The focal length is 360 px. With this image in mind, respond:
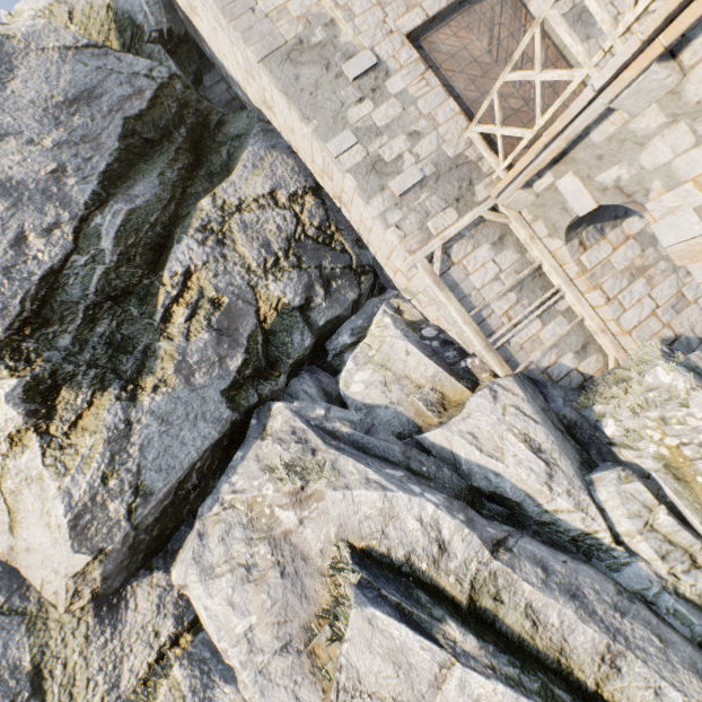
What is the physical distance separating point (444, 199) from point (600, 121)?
3.10 metres

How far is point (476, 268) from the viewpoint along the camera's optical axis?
7.84 meters

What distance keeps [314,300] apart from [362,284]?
1.40 metres

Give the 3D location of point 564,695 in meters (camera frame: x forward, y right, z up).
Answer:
(4.56, 2.71, -4.37)

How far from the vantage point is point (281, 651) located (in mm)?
5555

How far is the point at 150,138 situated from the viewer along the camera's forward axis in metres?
8.87

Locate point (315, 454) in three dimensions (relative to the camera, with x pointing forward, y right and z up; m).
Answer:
(6.70, -0.66, -1.91)

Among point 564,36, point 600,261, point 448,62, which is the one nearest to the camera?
point 564,36

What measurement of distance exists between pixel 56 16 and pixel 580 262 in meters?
15.1

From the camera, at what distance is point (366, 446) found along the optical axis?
696 cm

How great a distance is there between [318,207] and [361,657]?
9072 millimetres

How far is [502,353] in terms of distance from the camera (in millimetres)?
7765

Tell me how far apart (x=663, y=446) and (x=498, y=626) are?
4085 mm

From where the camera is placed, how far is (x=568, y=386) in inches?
309

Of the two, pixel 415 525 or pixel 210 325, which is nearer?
pixel 415 525

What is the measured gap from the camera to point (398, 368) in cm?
822

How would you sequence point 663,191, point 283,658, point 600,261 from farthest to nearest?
point 600,261 > point 283,658 > point 663,191

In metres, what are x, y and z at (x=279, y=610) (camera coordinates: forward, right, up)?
(5.84, -1.16, -4.18)

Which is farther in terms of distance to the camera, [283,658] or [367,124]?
[367,124]

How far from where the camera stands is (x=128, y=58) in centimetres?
888

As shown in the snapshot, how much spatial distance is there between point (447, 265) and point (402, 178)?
2089 mm

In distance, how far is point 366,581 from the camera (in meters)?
5.30

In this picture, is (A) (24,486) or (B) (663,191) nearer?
(B) (663,191)
